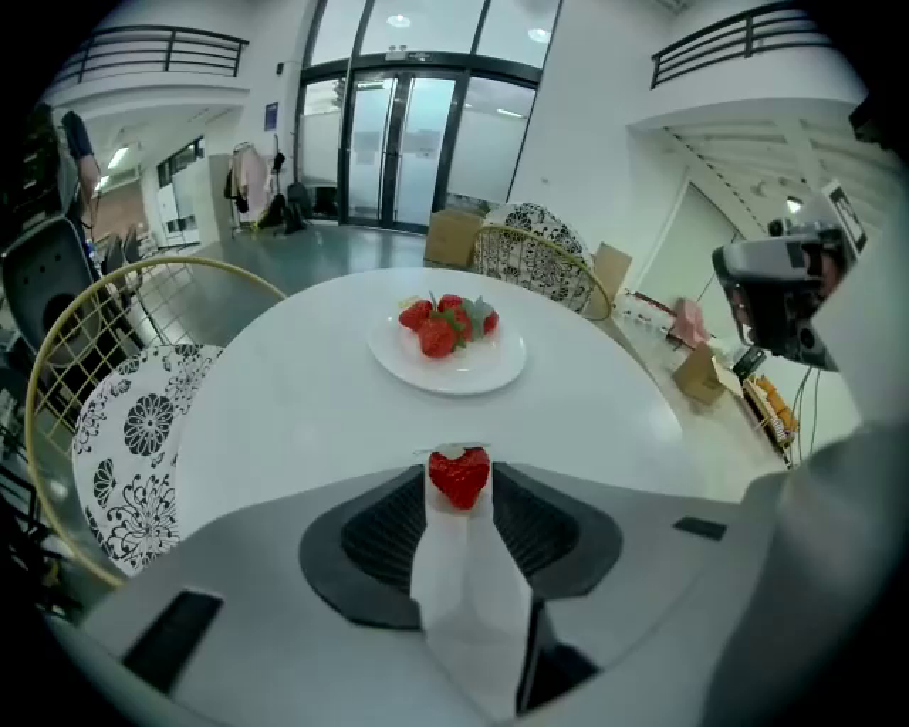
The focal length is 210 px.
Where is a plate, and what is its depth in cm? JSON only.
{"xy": [483, 379], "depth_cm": 17.1}
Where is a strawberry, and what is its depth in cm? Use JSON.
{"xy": [458, 479], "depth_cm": 9.6}
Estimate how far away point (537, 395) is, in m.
0.179
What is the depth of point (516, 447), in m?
0.139
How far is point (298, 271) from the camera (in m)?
1.827
